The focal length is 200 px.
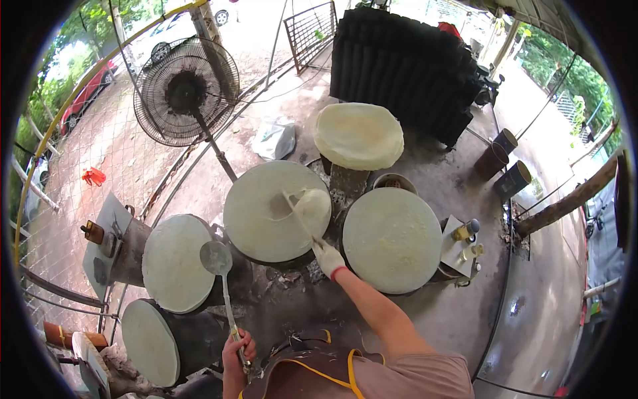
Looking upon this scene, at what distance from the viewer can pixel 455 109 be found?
154.0 cm

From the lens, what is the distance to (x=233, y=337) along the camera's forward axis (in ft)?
1.167

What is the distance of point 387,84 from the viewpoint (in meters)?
1.594

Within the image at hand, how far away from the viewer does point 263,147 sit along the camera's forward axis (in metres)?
1.711

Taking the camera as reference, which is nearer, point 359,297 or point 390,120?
point 359,297

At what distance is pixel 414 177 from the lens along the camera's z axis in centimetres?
174.2

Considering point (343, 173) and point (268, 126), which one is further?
point (268, 126)

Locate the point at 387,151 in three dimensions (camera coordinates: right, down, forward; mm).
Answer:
(254, -193, 730)

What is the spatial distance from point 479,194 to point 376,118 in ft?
6.286

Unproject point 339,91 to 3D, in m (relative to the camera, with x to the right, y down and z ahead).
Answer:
(0.201, -1.175, 1.919)

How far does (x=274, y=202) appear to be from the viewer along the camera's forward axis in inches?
27.30

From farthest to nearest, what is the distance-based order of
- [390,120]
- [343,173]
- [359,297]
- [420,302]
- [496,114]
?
[496,114], [420,302], [343,173], [390,120], [359,297]

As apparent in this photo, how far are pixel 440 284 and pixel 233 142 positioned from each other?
91.43 inches

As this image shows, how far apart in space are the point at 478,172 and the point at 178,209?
331.4 cm

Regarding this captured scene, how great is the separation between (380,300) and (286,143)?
1626 mm

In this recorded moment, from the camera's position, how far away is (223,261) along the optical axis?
19.45 inches

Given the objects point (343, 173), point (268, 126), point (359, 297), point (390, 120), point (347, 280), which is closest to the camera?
point (359, 297)

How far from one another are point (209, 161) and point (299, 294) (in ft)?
4.923

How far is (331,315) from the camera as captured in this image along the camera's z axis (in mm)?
1309

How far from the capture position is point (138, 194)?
1570 millimetres

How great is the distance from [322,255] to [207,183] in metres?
1.553

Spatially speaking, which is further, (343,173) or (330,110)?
(343,173)

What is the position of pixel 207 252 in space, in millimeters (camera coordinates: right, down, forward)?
(-304, 134, 478)
